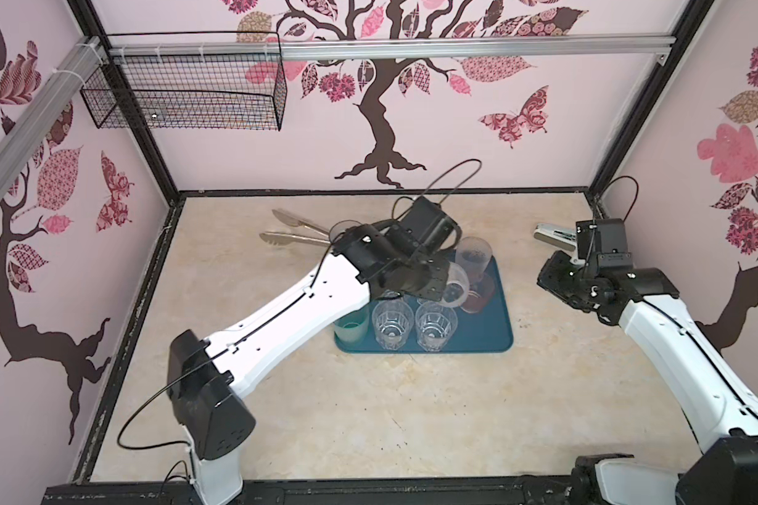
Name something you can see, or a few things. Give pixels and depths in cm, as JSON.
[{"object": "black wire basket", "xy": [156, 78], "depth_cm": 95.2}]
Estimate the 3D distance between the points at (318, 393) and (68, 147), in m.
0.67
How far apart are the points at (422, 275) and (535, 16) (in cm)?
63.9
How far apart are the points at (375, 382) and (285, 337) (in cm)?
48.6
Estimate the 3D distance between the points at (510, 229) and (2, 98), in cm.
106.3
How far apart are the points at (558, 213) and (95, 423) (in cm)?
118.0
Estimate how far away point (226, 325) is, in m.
0.98
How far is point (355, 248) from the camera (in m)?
0.53
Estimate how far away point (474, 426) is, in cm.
84.8
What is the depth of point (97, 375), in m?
0.93
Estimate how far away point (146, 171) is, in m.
1.15
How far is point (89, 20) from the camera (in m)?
0.86
